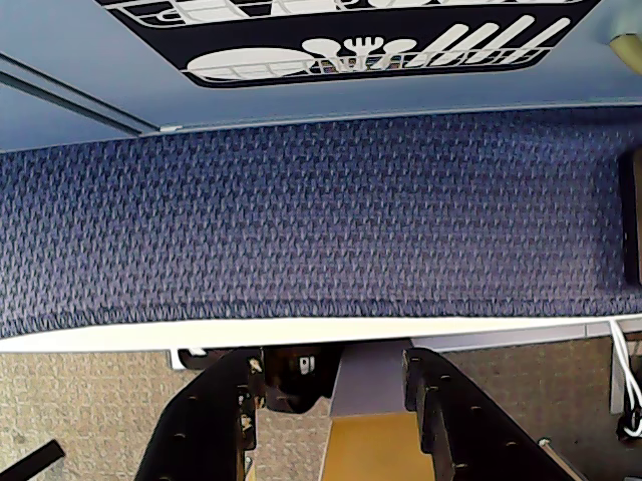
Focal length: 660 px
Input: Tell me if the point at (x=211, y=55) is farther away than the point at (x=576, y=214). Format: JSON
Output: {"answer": false}
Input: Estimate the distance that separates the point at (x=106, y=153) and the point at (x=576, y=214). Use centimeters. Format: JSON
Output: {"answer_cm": 25.8}
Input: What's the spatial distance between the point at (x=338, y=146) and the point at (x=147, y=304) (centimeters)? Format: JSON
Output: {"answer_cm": 13.4}
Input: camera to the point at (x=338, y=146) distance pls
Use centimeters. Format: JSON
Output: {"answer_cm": 35.1}
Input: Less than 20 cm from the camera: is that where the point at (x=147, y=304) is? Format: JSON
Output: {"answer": false}
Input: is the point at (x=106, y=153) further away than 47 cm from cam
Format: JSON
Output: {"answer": false}
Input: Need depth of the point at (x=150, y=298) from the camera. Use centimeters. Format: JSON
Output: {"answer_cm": 35.3}
